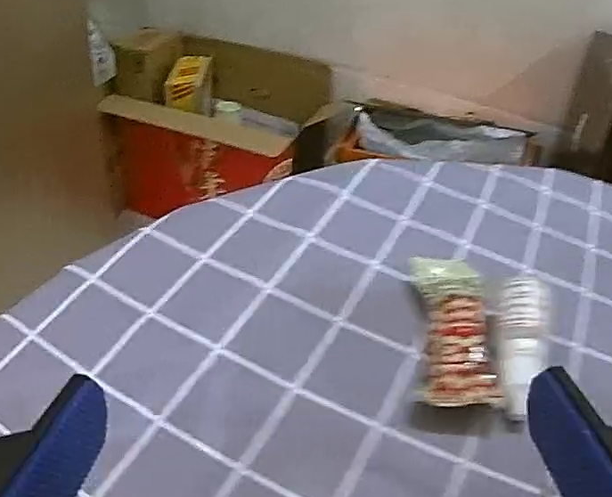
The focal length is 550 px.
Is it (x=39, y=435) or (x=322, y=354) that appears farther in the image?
(x=322, y=354)

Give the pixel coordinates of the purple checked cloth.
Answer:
(275,487)

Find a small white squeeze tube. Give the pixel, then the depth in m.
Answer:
(520, 340), 0.199 m

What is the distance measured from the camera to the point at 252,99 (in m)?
1.283

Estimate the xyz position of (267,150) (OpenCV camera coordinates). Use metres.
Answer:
(-0.074, -0.189, 1.042)

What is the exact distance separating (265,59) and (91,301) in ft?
3.586

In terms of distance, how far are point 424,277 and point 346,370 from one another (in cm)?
5.7

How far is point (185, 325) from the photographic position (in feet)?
0.710

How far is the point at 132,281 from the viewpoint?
231 mm

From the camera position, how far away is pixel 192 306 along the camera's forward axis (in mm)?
224

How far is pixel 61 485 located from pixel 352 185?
0.767ft

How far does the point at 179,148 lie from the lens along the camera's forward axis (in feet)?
3.660

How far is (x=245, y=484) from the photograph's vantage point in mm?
168

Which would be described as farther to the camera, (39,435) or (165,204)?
(165,204)

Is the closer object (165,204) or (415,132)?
(415,132)

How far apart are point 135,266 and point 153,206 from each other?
3.541 ft

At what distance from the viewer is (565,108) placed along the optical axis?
101.2cm

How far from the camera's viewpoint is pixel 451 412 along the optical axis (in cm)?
19.4

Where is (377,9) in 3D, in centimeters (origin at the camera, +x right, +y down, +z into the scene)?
(14.7, -49.4, 105.2)
